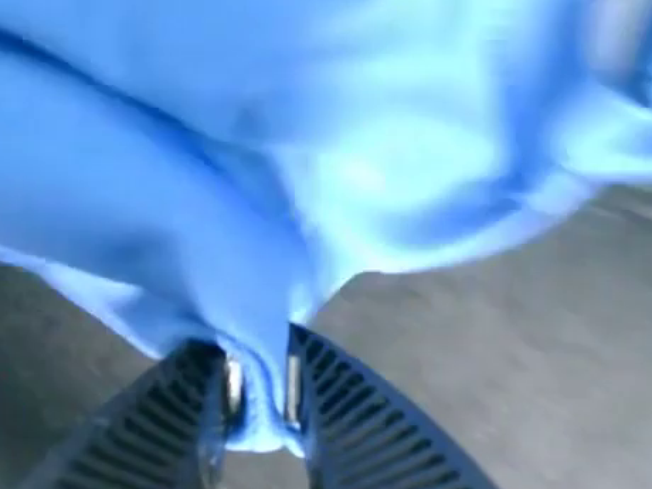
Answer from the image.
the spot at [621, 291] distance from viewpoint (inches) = 8
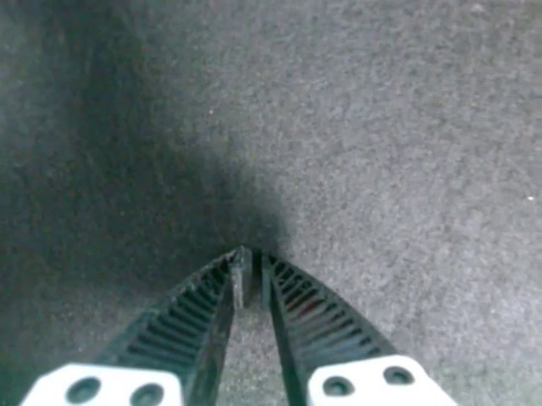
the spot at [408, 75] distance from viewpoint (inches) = 5
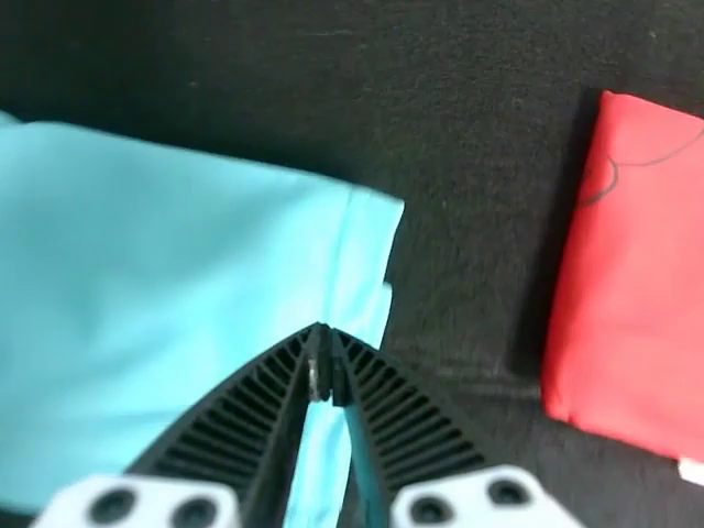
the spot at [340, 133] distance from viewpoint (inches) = 9
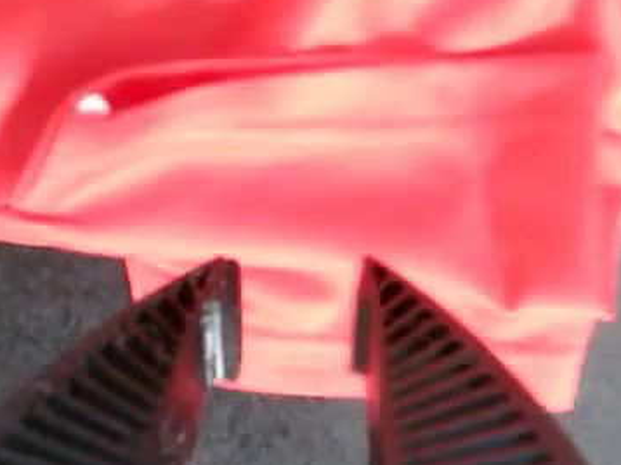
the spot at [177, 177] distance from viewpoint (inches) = 7
